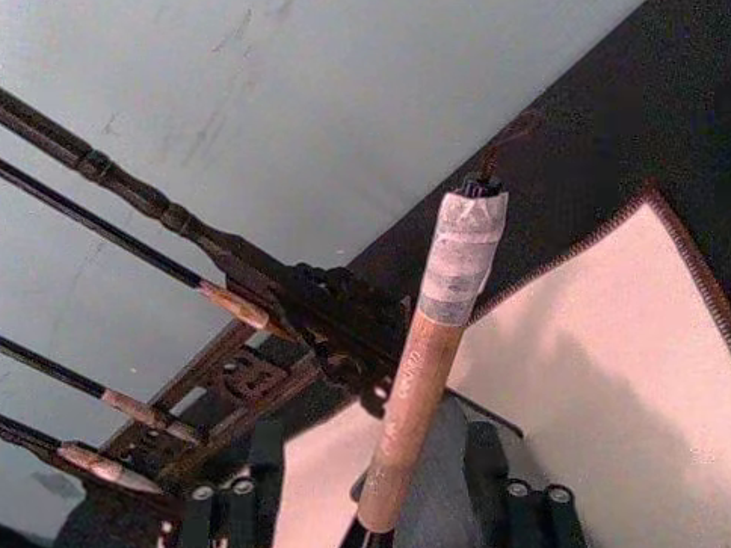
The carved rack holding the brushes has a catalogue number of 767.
How far off is the handle at [420, 376] from whoever took this picture?
Answer:
Approx. 6.2 inches.
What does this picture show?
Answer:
A tilted close view of a wooden-handled tool wrapped in whitish tape near the gripper, with calligraphy brushes hanging from a dark carved rack on the left and a pale mat with a stitched edge on a black surface.
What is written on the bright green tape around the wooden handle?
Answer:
The tape is whitish, not green, and no writing is visible on it.
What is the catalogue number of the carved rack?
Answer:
767
Okay, how far behind the point at [464, 305] does the point at [458, 80] sit?
Answer:
Approx. 10.0 inches.
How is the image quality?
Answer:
Grainy and slightly blurry
how far is it the point at [311, 258] to the handle at [420, 376]
Answer:
Approx. 14.3 inches.
